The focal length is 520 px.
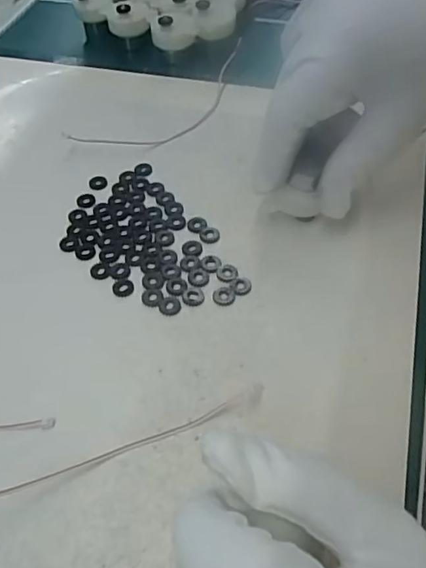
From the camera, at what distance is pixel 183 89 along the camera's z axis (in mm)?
367

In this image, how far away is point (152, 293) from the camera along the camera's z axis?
10.04 inches

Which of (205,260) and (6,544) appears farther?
(205,260)

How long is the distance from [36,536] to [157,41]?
1.075 ft

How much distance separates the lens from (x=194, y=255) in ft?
0.887

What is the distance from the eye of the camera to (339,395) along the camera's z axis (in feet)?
0.723

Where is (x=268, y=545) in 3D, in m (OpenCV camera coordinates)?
(0.015, 0.073, 0.146)

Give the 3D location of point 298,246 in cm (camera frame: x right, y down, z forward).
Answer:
(4.4, -2.0, 27.2)

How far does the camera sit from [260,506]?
156 millimetres

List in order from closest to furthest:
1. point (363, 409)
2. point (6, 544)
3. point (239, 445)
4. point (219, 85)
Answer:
point (239, 445)
point (6, 544)
point (363, 409)
point (219, 85)

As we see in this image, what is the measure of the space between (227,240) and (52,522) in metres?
0.158

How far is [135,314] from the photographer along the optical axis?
247 millimetres

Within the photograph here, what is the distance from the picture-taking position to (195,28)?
37.1 cm

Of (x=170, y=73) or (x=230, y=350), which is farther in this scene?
(x=170, y=73)

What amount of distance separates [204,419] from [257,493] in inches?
2.42

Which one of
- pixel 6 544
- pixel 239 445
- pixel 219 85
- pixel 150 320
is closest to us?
pixel 239 445

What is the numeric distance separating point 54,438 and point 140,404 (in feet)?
0.124

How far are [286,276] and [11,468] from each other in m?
0.152

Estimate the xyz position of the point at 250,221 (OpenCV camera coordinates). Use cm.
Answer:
(2.0, -3.4, 28.5)

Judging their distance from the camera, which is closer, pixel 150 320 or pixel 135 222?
pixel 150 320

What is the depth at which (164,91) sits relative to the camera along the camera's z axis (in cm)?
36.5

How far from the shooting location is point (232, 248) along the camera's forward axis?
10.79 inches

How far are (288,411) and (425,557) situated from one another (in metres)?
0.077
